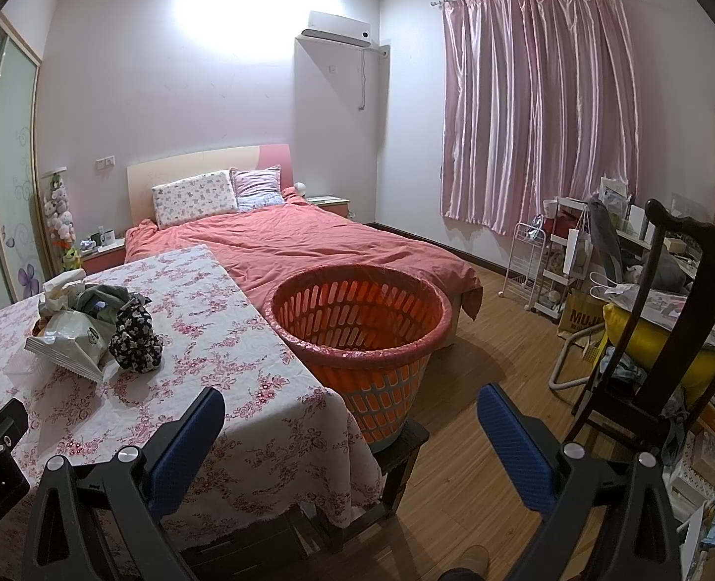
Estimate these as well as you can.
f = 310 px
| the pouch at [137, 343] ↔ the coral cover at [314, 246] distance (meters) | 1.26 |
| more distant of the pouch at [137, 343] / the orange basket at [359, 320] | orange basket |
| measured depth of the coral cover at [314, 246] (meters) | 1.47 |
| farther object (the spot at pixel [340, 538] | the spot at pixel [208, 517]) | spot at pixel [340, 538] |
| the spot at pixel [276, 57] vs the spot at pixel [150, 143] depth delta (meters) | 0.32 |
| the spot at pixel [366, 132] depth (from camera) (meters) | 3.05 |
